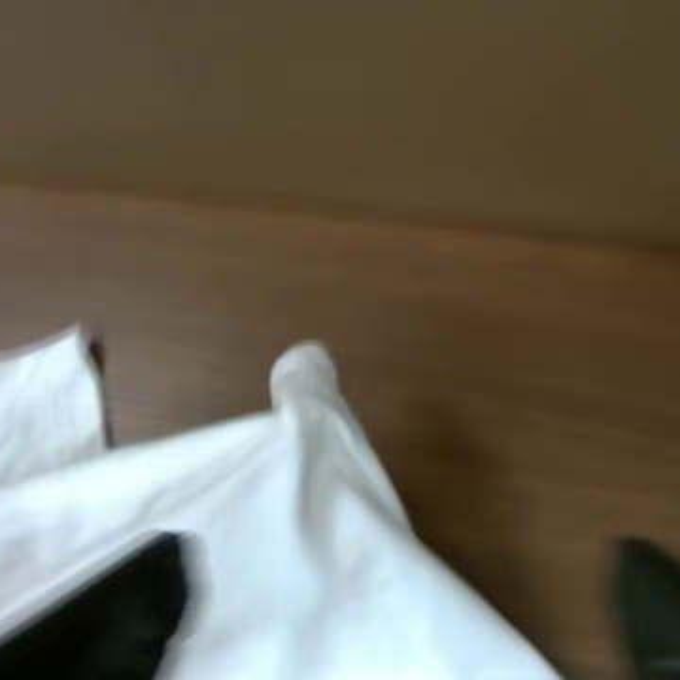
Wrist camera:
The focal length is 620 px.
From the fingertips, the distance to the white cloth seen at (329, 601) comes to 0.23 m.
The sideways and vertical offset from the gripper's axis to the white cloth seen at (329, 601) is 0.04 m to the left and 0.17 m down.
